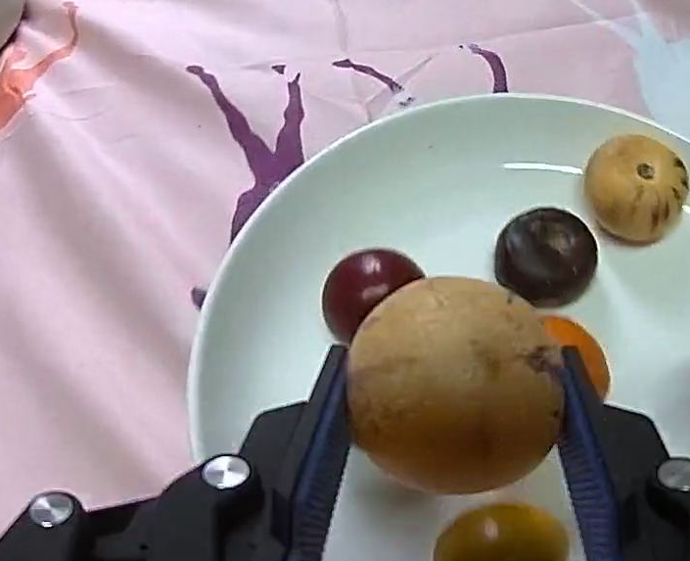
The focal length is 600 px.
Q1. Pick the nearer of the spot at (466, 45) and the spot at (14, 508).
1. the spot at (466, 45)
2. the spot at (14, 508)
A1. 2

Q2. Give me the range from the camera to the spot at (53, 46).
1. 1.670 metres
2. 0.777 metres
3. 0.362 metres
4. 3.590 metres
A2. 3

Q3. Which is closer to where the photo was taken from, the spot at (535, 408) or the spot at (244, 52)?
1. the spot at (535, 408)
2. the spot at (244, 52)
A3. 1

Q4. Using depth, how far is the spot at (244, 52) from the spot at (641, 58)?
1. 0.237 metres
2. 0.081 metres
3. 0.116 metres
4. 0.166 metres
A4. 1

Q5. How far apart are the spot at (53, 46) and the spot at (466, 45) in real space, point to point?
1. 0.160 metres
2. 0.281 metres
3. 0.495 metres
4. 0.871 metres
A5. 2

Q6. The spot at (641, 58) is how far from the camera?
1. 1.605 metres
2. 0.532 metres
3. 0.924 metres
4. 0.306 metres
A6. 4

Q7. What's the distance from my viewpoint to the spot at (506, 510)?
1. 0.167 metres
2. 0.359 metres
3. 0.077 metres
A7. 1

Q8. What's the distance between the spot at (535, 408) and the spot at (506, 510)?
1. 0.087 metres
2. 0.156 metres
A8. 1

